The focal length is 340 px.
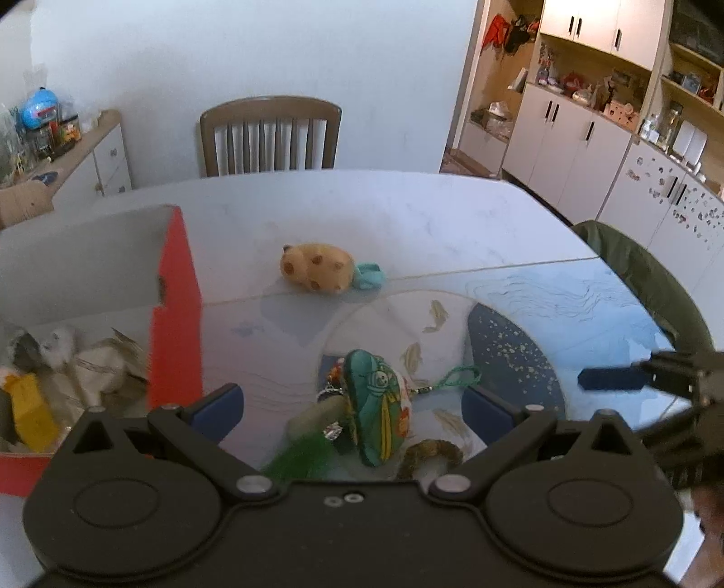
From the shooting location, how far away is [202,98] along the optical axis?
2.885 feet

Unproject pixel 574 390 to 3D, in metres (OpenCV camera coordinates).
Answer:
(0.233, 0.087, 0.297)

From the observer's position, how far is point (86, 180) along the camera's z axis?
583 mm

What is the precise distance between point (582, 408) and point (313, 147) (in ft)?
3.550

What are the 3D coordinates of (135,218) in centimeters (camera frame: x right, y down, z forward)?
(-18.9, -7.8, 23.9)

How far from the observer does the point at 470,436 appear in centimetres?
25.5

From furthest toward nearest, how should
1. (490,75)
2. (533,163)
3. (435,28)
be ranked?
(490,75) > (533,163) > (435,28)

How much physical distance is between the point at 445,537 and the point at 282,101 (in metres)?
1.106

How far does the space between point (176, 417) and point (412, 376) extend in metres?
0.233

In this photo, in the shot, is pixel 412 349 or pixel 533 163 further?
pixel 533 163

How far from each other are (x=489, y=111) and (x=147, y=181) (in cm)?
267.2

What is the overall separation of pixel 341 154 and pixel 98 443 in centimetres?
130.8

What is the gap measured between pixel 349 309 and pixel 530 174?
8.140 ft

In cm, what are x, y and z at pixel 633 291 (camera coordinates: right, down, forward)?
(57.0, -3.6, 51.7)

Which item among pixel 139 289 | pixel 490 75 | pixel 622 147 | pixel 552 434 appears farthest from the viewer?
pixel 490 75

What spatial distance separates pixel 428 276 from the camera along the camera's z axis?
0.391 m

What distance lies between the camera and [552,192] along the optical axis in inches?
79.29

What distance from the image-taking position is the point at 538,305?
0.382m

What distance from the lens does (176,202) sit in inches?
17.67

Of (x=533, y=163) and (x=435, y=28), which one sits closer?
(x=435, y=28)

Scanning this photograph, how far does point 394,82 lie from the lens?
3.435 ft

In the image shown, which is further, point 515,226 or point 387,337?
point 515,226

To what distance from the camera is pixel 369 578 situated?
3.9cm
